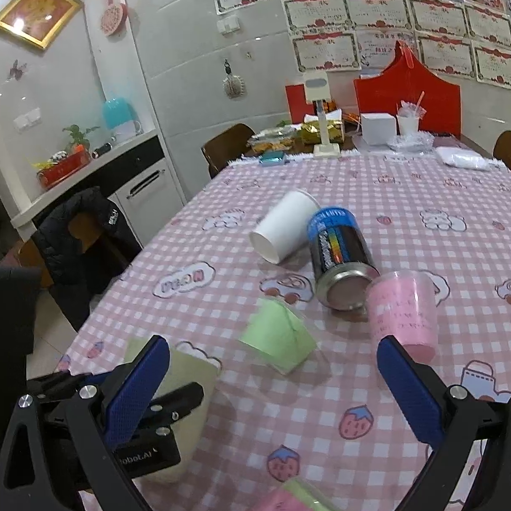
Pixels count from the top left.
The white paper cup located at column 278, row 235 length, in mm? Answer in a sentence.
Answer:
A ruler laid along the white paper cup located at column 278, row 235 would read about 104mm.
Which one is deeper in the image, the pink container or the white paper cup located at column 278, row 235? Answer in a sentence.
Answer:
Of the white paper cup located at column 278, row 235 and the pink container, the one sitting further away is the white paper cup.
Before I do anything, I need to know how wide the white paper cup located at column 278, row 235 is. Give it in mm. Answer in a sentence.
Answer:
The true width of the white paper cup located at column 278, row 235 is 63mm.
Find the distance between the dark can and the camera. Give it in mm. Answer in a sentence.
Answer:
The camera's distance to the dark can comes out to 230mm.
